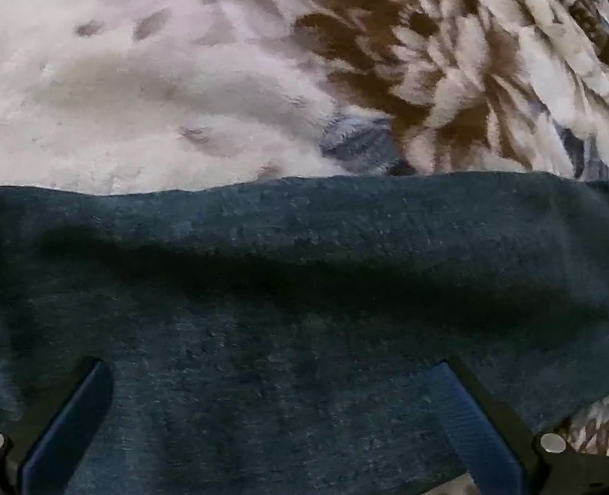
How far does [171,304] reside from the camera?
0.132m

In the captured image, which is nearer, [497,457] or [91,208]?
[497,457]

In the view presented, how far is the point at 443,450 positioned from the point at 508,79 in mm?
186

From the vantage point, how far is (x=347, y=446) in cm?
13.6

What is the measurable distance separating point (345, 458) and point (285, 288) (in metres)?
0.072

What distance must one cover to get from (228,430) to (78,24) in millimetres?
186

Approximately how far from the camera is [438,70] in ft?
0.543

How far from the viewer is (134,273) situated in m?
0.127

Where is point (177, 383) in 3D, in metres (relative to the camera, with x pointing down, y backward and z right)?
(0.049, -0.129, -0.045)

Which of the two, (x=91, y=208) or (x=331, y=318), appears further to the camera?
(x=331, y=318)

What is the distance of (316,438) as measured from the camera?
135 millimetres

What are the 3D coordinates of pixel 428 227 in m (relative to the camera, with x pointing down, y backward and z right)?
(-0.007, -0.145, 0.048)

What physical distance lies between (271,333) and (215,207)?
0.049 metres

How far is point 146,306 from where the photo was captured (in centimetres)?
13.0

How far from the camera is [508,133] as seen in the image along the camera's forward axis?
0.566 feet

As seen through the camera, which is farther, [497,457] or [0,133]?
[0,133]

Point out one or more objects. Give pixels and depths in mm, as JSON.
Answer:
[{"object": "blanket", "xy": [153, 57], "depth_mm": 140}, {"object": "pants", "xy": [254, 322], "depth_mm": 137}]

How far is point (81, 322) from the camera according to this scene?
0.123 metres
